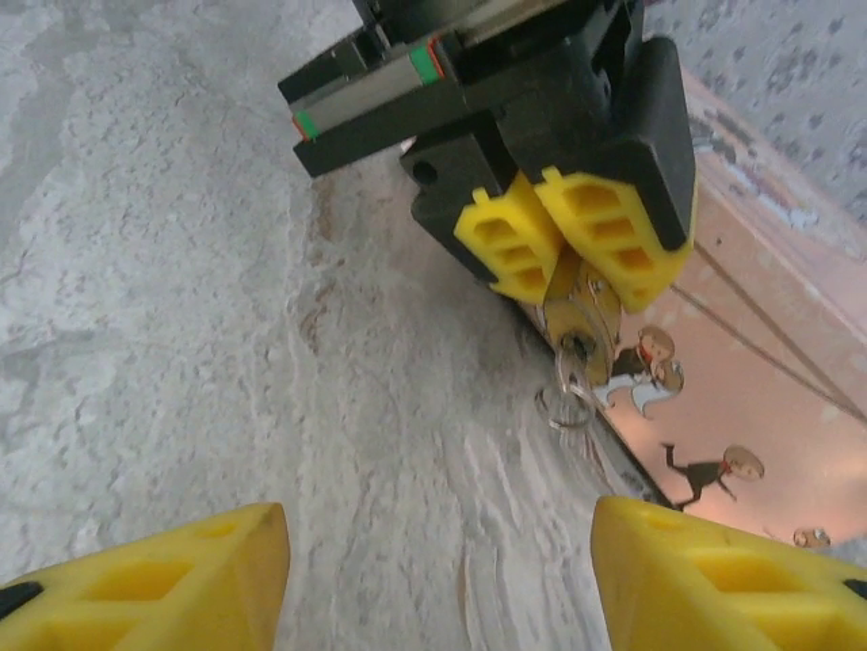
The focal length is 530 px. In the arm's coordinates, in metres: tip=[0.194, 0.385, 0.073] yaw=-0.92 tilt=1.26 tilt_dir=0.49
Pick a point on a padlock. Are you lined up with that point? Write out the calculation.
Padlock: pixel (584, 326)
Going straight down, the gripper lands at: (340, 613)
Error right in the image ≈ 0.029 m
Error up in the image ≈ 0.047 m
Image right, in the arm's axes = (cos(yaw), sin(yaw)) = (cos(-0.92), sin(-0.92)) = (0.606, -0.796)
Image up, in the arm's axes = (-sin(yaw), cos(yaw)) = (0.796, 0.606)
Move = error right × image right + error up × image up = 0.029 × (0.606, -0.796) + 0.047 × (0.796, 0.606) = (0.055, 0.005) m
New position = tip + move = (0.194, 0.385) + (0.055, 0.005) = (0.249, 0.390) m
Length of the move = √(0.055² + 0.005²) = 0.055 m
Lined up (within 0.02 m)? 0.055 ≥ 0.02, so no
